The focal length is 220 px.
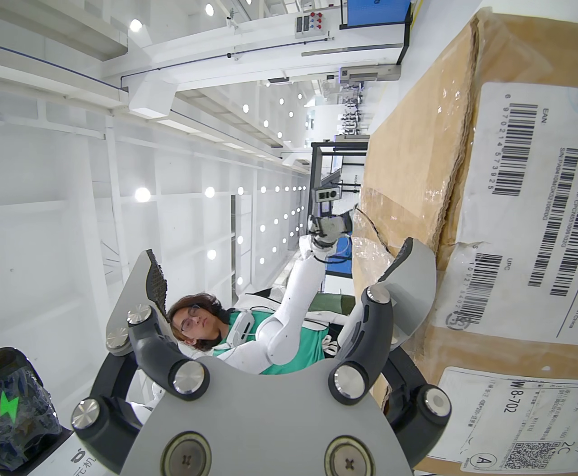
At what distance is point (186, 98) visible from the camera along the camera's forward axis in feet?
13.15

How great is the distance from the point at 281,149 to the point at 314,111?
1340 mm

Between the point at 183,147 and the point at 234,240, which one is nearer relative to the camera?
the point at 183,147

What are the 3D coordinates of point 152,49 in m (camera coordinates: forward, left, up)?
(3.194, 1.888, 2.841)

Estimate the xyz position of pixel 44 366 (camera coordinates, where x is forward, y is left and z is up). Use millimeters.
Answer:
(2608, 2983, -1729)

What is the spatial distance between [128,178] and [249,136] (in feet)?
9.89

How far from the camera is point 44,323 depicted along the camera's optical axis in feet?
8.67

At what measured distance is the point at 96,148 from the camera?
10.068 feet

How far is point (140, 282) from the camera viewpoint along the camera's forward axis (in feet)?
0.31

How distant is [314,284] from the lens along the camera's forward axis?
0.63 meters

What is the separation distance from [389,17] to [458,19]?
223.8 centimetres

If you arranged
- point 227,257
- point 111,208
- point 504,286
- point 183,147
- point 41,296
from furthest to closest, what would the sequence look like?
point 227,257, point 183,147, point 111,208, point 41,296, point 504,286

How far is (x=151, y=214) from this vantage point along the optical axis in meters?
3.75

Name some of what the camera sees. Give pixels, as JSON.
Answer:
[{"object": "crumpled tape", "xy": [371, 253]}, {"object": "box", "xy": [416, 134]}]

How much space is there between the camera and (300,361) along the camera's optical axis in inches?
30.80

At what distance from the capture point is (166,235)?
3974 mm

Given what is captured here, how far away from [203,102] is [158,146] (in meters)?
1.27

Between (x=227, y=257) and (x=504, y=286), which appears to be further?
(x=227, y=257)
